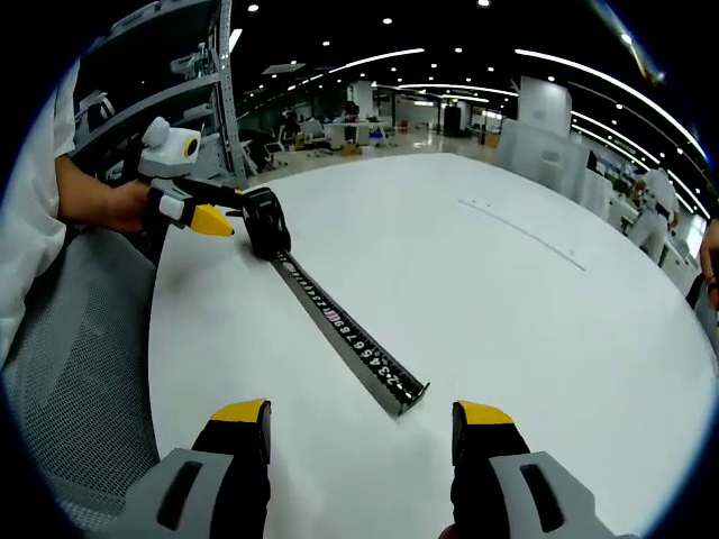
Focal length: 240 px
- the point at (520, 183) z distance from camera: 56.2 centimeters.
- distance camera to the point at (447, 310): 21.5 centimeters.
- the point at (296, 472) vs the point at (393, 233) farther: The point at (393, 233).
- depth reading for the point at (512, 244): 30.2 centimeters.
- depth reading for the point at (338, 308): 21.1 centimeters.
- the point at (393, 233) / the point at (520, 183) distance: 55.5 centimeters.
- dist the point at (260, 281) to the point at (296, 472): 20.4 centimeters.
